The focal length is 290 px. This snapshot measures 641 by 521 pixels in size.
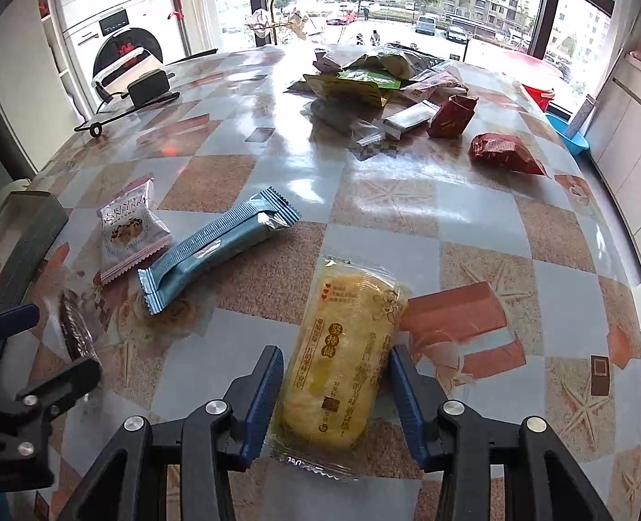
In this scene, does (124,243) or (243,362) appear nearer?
(243,362)

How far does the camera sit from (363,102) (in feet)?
0.78

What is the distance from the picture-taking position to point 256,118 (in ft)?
0.81

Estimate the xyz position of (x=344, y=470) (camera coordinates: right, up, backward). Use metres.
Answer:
(0.009, -0.085, -0.094)

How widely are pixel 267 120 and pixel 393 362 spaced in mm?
233

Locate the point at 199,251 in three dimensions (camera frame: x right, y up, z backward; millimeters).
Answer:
(-63, 5, -141)

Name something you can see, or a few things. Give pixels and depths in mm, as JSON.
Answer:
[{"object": "yellow cake pack", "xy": [348, 356], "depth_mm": 105}, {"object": "red pack", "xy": [503, 154], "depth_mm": 182}]

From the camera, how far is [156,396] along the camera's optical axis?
0.11m

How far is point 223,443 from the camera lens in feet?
0.20

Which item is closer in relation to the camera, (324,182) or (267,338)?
(267,338)

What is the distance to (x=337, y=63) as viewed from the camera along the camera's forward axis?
1.031ft

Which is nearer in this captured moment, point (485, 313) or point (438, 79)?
point (485, 313)

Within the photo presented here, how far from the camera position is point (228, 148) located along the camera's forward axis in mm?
219

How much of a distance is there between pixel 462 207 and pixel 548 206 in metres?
0.09

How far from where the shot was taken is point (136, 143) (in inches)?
9.98

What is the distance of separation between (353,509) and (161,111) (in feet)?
1.42

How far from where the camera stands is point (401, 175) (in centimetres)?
18.7

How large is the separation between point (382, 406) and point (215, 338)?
0.275 ft
